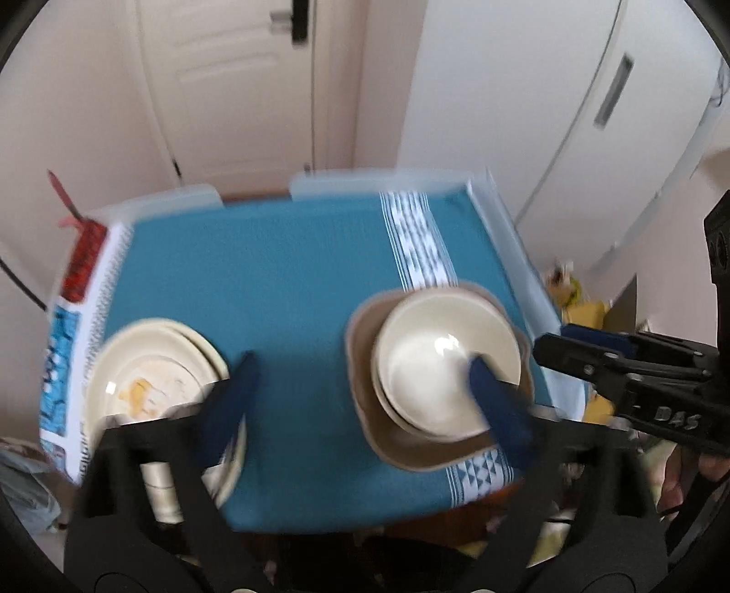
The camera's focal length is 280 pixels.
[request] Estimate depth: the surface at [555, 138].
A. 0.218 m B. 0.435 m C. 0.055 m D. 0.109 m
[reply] B
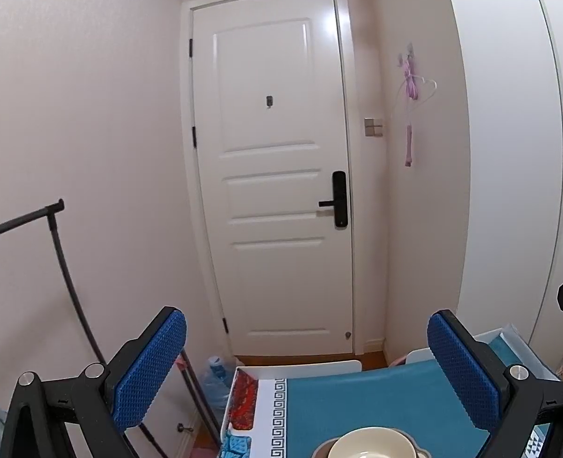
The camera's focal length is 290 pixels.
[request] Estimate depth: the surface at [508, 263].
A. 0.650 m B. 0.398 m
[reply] A
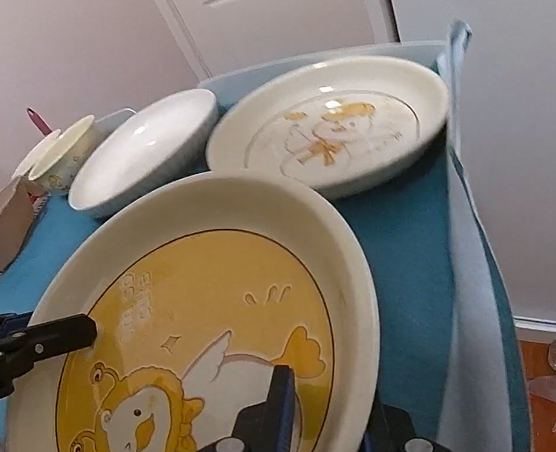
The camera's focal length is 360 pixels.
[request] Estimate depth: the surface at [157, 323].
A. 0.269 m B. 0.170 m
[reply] B
